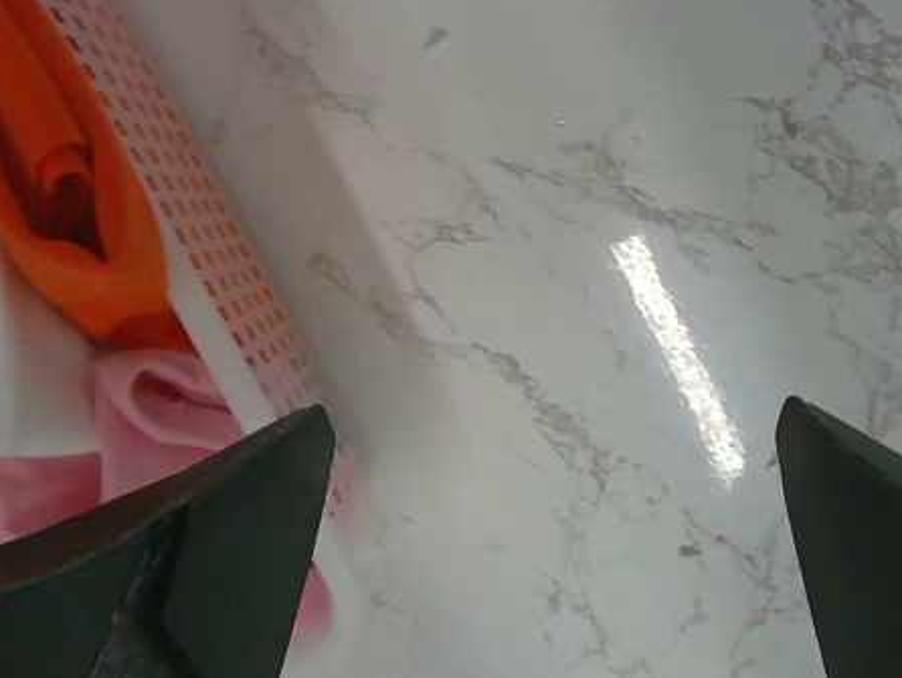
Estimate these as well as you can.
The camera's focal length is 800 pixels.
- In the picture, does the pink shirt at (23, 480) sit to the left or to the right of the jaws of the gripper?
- left
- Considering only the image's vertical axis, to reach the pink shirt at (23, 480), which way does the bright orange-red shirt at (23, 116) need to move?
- down
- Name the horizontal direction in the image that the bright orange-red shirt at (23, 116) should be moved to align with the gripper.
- right
